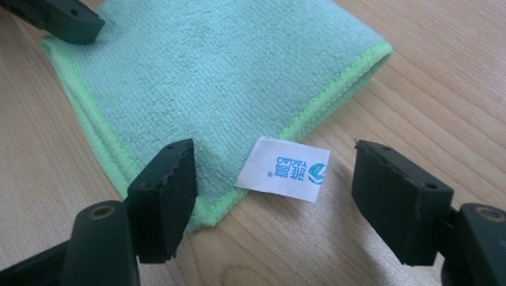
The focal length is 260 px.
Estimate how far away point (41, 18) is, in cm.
11.0
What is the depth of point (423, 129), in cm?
11.8
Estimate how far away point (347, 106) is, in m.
0.12
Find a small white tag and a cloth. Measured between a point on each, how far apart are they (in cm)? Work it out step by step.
Small white tag: pixel (285, 165), depth ≈ 8.5 cm
Cloth: pixel (223, 72), depth ≈ 10.3 cm
Difference in the image plane ≈ 4.2 cm
Depth difference = 10.3 - 8.5 = 1.8 cm
Distance = √(difference in the image plane² + depth difference²) = √(4.2² + 1.8²) = 4.6 cm
